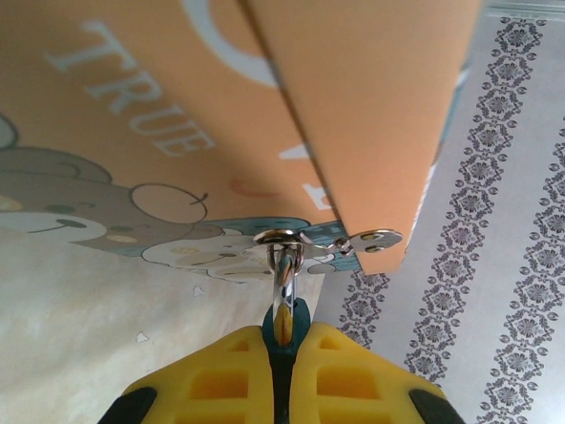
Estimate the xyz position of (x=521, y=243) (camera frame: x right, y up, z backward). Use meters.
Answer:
(0.403, -0.052, -0.632)

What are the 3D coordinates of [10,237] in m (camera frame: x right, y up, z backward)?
(-0.089, -0.008, -0.120)

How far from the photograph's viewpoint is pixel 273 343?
3.22 inches

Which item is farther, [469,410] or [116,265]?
[469,410]

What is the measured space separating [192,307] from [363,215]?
19.9 cm

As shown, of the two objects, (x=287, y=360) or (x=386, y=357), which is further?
(x=386, y=357)

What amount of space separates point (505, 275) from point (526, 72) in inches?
13.86

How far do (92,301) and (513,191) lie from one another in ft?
2.234

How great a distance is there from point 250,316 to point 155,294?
166mm

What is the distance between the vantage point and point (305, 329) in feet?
0.281

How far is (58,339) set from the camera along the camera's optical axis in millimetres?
150

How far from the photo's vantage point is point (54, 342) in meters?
0.149

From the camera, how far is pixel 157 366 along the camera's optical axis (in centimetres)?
22.6

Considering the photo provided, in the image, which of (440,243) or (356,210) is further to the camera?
(440,243)

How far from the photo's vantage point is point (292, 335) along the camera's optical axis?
8.4 centimetres

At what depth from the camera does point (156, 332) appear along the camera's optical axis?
0.216 m

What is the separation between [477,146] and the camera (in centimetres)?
66.4
